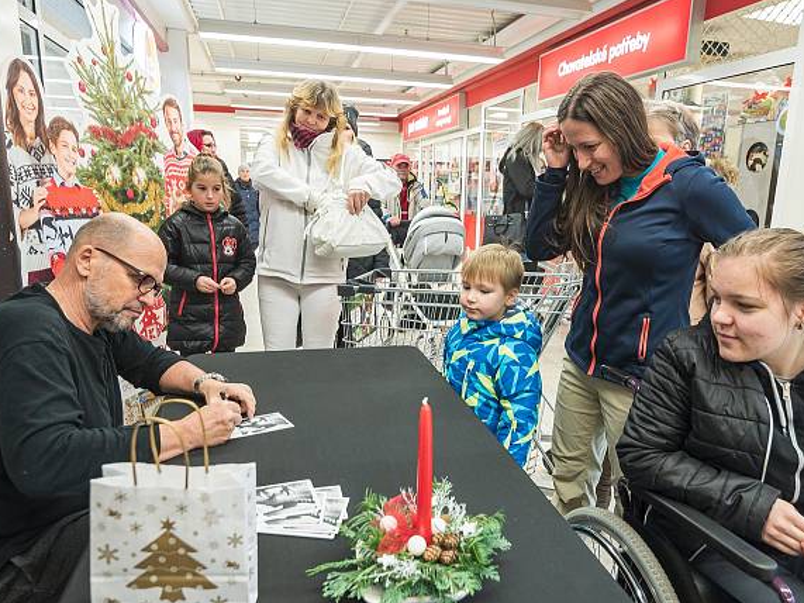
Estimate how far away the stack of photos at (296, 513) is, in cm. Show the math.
Edge pixels: (255, 504), (347, 512)
Physical span: about 17.0 cm
Span in the image = sqrt((347 - 255)^2 + (512 - 504)^2) = 92 px
Focal length: about 640 px
Distance = focal length * physical span / span in the image = 640 * 17.0 / 92 = 118.3 cm
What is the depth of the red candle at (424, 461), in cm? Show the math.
Edge pixels: (427, 398), (422, 536)
Physical span: about 20.1 cm
Span in the image = sqrt((427 - 422)^2 + (536 - 398)^2) = 138 px
Distance = focal length * physical span / span in the image = 640 * 20.1 / 138 = 93.2 cm
